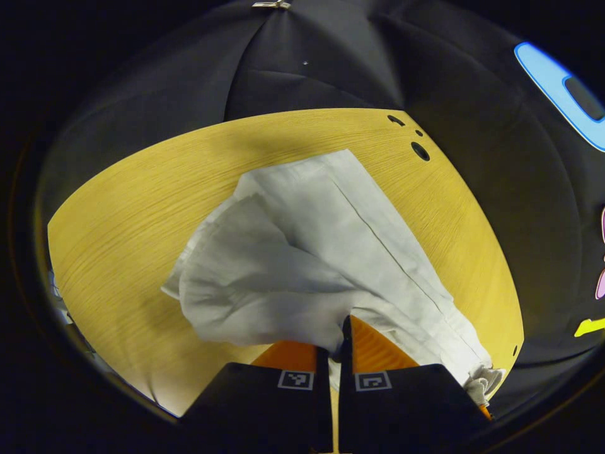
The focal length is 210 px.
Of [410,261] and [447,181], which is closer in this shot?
[410,261]

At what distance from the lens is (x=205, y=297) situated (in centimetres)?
13.3

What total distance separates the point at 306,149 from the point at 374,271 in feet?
0.604

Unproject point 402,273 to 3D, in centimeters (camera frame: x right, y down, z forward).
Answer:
(11.1, 6.1, 20.0)

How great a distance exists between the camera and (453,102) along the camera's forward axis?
0.811 feet

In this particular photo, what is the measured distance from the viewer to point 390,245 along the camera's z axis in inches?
8.34

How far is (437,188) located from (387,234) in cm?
19.2

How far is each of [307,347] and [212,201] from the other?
158 mm

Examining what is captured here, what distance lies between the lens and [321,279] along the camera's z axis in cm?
16.4

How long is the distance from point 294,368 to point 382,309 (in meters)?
0.127

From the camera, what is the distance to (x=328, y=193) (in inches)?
8.39

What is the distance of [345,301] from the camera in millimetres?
150

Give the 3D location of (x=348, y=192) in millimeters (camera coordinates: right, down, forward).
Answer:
(52, -45, 224)

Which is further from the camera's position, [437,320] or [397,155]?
[397,155]

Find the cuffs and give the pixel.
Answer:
(329, 328)

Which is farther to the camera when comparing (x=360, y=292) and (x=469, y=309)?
(x=469, y=309)

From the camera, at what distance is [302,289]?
0.506 ft

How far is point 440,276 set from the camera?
0.731 ft
